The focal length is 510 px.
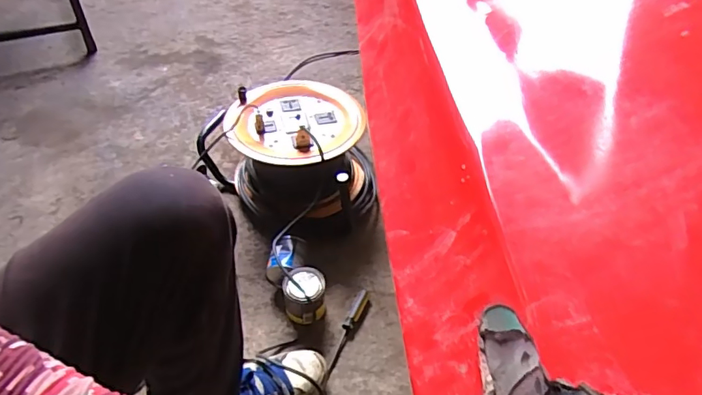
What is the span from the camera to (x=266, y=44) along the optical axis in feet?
5.689

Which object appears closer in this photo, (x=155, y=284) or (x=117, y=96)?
(x=155, y=284)

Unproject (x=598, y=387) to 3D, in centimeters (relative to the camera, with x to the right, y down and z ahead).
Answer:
(11.6, 8.9, 23.8)

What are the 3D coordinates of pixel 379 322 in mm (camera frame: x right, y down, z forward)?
(52, 230, 927)

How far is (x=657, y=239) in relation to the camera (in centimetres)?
25.8

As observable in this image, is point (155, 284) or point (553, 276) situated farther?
point (155, 284)

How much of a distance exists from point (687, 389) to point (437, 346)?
0.461ft

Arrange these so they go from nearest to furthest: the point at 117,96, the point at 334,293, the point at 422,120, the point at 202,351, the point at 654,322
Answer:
the point at 654,322, the point at 422,120, the point at 202,351, the point at 334,293, the point at 117,96

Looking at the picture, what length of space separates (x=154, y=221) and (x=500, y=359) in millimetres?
300

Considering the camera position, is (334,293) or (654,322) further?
(334,293)

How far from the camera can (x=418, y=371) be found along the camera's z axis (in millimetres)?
334

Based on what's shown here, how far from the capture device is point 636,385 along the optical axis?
0.232m

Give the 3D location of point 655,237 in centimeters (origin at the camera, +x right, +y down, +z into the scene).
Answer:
(15.6, 2.1, 25.9)

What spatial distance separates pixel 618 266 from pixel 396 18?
389 millimetres

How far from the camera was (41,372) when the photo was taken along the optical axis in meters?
0.329

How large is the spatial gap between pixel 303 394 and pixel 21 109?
3.890 feet

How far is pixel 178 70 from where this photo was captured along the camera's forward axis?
1607 millimetres

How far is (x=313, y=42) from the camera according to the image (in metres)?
1.721

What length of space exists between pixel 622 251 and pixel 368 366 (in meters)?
0.667

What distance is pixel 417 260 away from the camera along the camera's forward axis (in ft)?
1.224

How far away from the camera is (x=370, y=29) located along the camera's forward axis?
2.048 ft

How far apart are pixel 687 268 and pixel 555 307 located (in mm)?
63

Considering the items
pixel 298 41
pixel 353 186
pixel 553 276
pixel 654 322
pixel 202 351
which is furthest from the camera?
pixel 298 41
